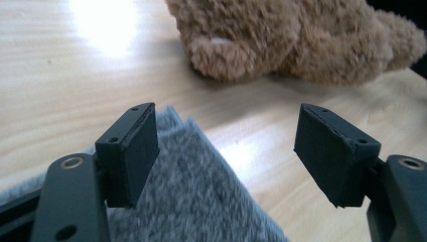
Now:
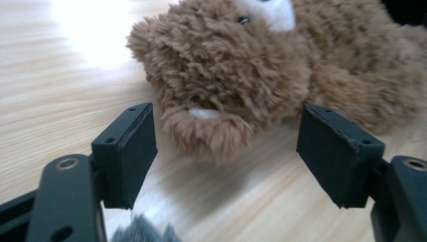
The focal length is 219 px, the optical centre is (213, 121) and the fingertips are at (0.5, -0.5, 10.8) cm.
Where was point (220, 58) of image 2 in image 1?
[236, 2]
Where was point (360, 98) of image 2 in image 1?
[337, 52]
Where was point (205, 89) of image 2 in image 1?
[225, 23]
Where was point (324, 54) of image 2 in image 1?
[312, 20]
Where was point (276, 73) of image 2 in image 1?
[275, 16]
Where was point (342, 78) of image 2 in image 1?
[325, 37]
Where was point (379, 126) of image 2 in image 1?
[348, 73]
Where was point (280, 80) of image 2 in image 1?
[277, 22]
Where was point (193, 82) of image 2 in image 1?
[216, 19]
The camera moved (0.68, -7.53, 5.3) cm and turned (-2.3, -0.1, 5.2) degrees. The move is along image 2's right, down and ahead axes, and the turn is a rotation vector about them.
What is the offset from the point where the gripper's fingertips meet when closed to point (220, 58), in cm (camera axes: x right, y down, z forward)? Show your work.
In image 1: (236, 2)
Lens distortion: small
Corrected for the turn = (236, 2) rotated by (2.3, 0.1, -5.2) degrees = (225, -11)
Disparity in y = -11 - 58 = -69 px
Pixels from centre = -11 - 121 = -132 px
Depth = (focal length * move down - pixels from centre * move ahead) / disparity = (219 * (-7.53) - (-132) * 5.3) / (-69) = (-1649.07 - (-699.6)) / (-69) = -949.47 / (-69) = 13.8 cm
Right of the camera = (x - centre x) * depth / focal length = (220 - 213) * 13.8 / 219 = 0.4 cm
Down from the camera = (y - centre y) * depth / focal length = (58 - 121) * 13.8 / 219 = -4.0 cm
From the fingertips = (right, down, depth) - fingertips = (0.4, -4.0, 13.8) - (0.5, -0.5, 10.8) = (-0.1, -3.5, 3.0) cm
Between the fingers? no
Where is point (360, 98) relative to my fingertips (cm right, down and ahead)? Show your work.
In image 1: (337, 52)
Lens distortion: small
Corrected for the turn = (337, 52) rotated by (2.3, 0.1, -5.2) degrees = (332, 31)
Disparity in y = 31 - 98 = -67 px
Pixels from centre = 31 - 121 = -90 px
Depth = (focal length * move down - pixels from centre * move ahead) / disparity = (219 * (-7.53) - (-90) * 5.3) / (-67) = (-1649.07 - (-477)) / (-67) = -1172.07 / (-67) = 17.5 cm
Right of the camera = (x - centre x) * depth / focal length = (360 - 213) * 17.5 / 219 = 11.7 cm
Down from the camera = (y - centre y) * depth / focal length = (98 - 121) * 17.5 / 219 = -1.8 cm
From the fingertips = (right, down, depth) - fingertips = (11.7, -1.8, 17.5) - (0.5, -0.5, 10.8) = (11.2, -1.3, 6.7) cm
Between the fingers? no
